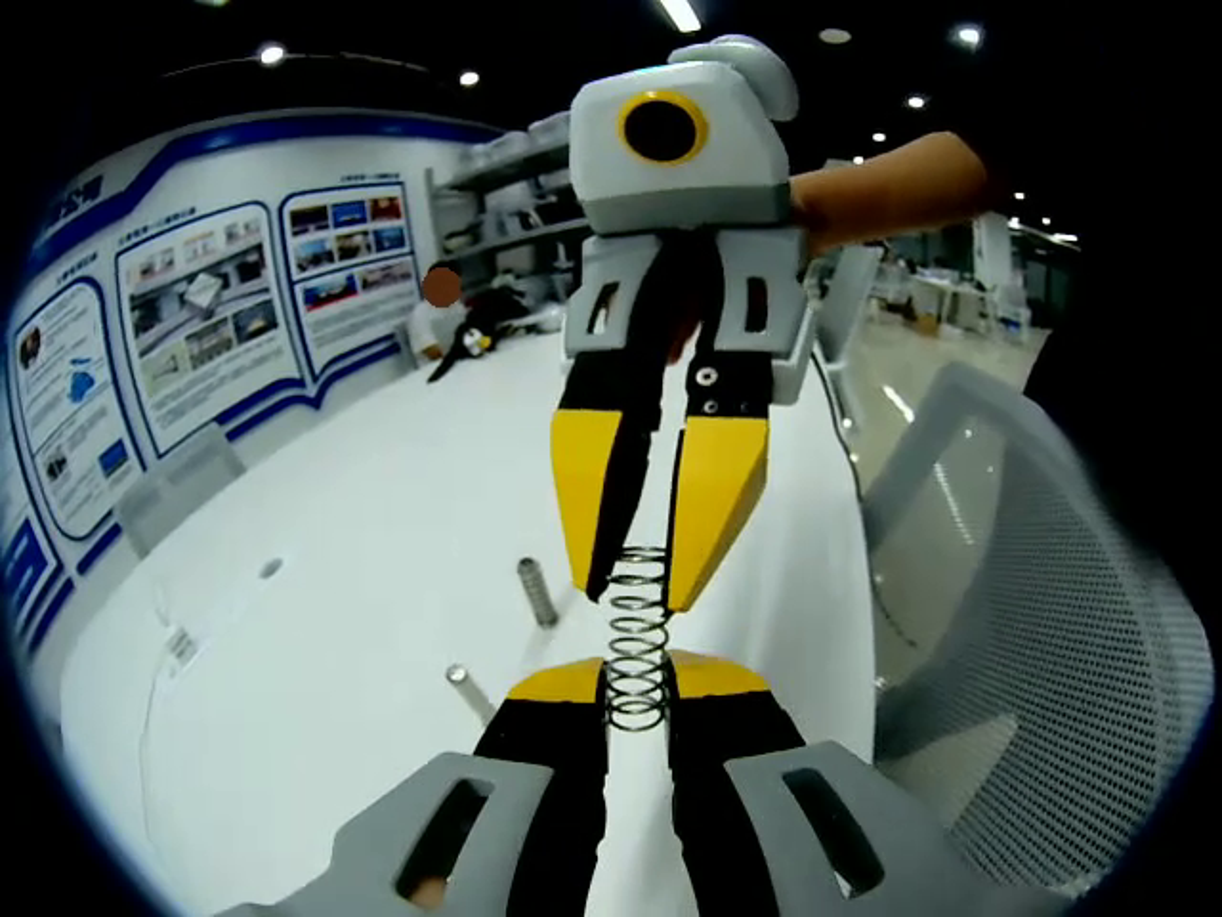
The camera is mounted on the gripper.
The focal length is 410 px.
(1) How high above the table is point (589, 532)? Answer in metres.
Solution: 0.163 m
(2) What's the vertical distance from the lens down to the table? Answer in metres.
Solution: 0.224 m
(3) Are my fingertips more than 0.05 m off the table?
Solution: yes
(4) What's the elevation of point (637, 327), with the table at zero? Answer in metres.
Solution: 0.201 m
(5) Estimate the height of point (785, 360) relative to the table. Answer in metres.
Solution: 0.193 m
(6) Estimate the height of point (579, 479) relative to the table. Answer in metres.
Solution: 0.172 m
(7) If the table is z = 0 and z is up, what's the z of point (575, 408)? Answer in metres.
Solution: 0.185 m
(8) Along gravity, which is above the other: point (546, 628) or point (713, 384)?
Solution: point (713, 384)
